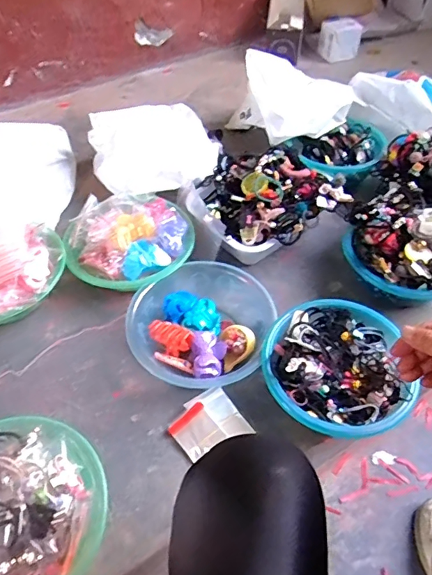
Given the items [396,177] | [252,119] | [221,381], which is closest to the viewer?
[221,381]

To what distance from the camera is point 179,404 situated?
0.701 meters

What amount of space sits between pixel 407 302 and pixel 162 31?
115.5cm

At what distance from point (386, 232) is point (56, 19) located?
1.046m

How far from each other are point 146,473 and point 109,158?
26.86 inches

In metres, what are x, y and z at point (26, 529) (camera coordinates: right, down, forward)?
(-0.216, 0.277, 0.515)

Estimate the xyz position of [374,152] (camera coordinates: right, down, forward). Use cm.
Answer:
(36.5, -31.2, 103.8)

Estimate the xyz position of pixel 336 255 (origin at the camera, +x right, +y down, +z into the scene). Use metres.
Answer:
(0.229, -0.060, 0.854)

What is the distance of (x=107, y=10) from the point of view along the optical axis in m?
1.265

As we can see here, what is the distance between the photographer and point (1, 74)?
48.69 inches

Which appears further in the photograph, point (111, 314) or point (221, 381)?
point (111, 314)

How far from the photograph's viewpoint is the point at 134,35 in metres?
1.368

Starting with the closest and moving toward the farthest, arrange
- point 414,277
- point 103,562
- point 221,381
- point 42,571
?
point 42,571 < point 103,562 < point 221,381 < point 414,277

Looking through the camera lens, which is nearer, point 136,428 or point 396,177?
point 136,428

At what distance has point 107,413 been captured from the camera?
0.710 meters

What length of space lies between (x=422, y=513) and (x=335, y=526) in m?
0.145

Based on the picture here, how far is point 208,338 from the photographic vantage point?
754mm

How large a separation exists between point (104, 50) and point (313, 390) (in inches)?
47.11

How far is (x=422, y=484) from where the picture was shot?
808 mm

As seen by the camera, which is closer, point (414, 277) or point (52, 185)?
point (414, 277)

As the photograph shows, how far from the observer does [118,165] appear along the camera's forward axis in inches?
39.84

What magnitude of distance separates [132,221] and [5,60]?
2.553 feet

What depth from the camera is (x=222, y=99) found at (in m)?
1.346
